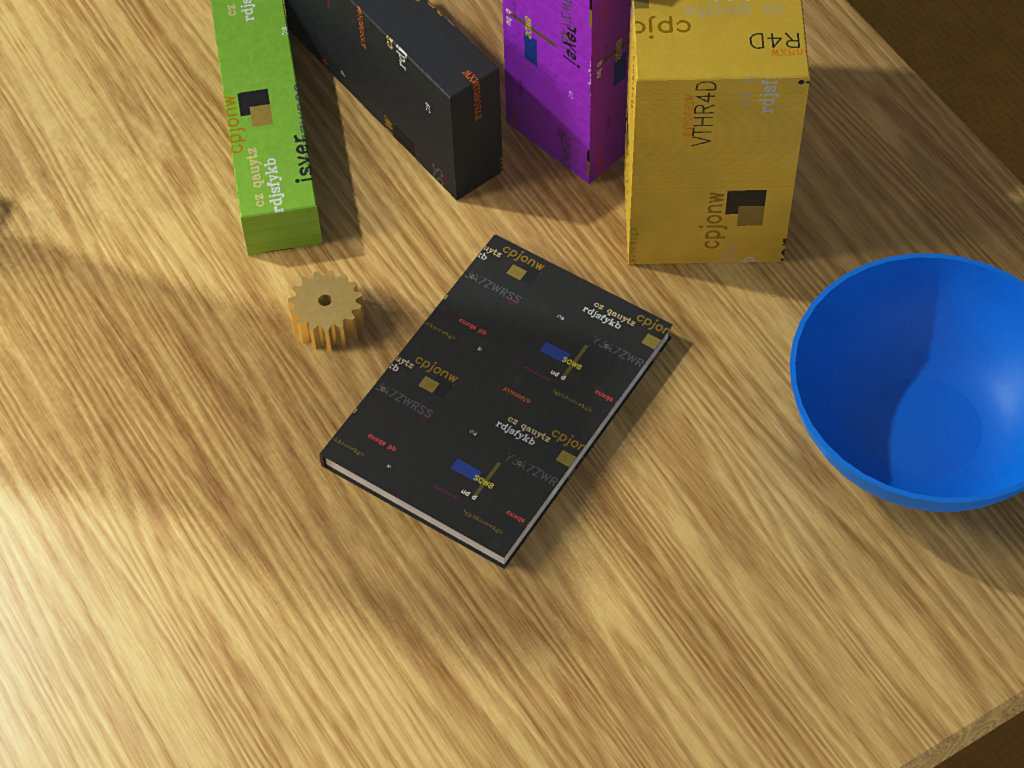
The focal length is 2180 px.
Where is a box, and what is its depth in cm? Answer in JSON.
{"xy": [265, 126], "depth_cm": 128.8}
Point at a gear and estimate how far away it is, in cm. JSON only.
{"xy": [326, 310], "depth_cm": 123.7}
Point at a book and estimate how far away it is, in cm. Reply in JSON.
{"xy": [497, 399], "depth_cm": 121.1}
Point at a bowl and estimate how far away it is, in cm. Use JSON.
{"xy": [917, 380], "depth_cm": 122.4}
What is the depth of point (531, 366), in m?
1.222
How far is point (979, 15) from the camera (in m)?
2.590
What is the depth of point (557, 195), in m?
1.304
